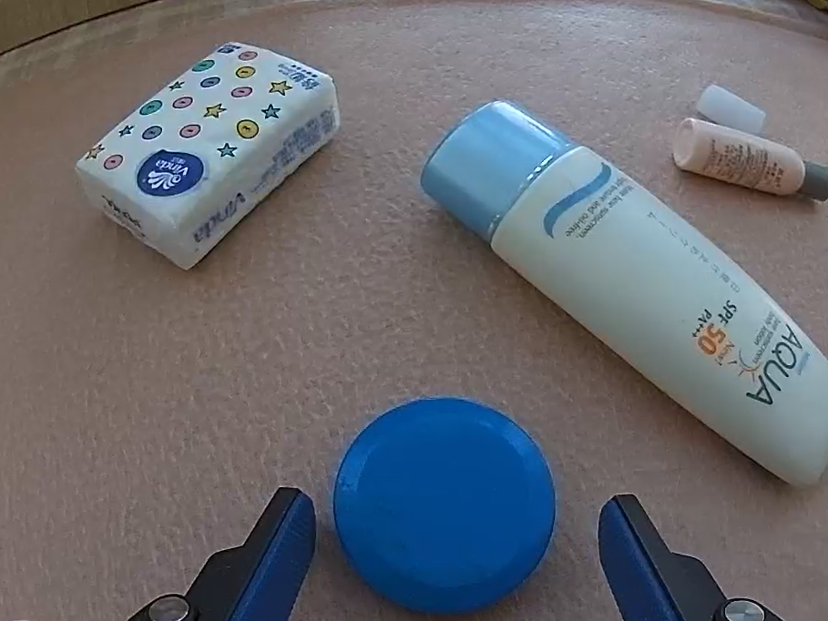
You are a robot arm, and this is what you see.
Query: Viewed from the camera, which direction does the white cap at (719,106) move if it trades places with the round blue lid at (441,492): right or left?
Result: left
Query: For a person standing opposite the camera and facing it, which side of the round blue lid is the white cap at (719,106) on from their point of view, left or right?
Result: left
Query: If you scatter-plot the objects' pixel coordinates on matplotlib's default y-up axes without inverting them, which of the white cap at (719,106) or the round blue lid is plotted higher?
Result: the round blue lid
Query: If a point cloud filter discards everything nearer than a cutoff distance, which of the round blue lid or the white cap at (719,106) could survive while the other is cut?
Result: the white cap
